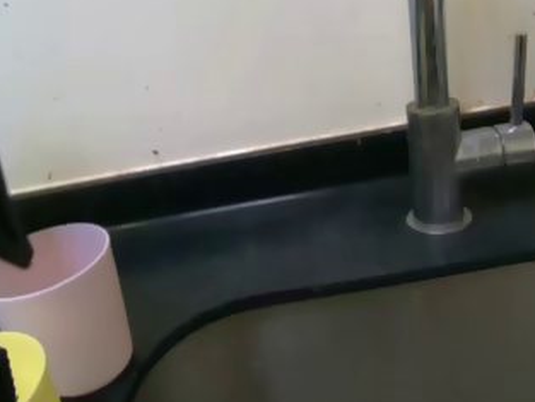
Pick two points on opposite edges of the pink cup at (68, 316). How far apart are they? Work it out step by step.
True span ≈ 9.0 cm
Edge pixels: (34, 252), (105, 383)
Apparent span = √((105 − 34)² + (383 − 252)²) = 149 px
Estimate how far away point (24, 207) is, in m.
0.497
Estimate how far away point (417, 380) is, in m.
0.389
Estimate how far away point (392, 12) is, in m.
0.452
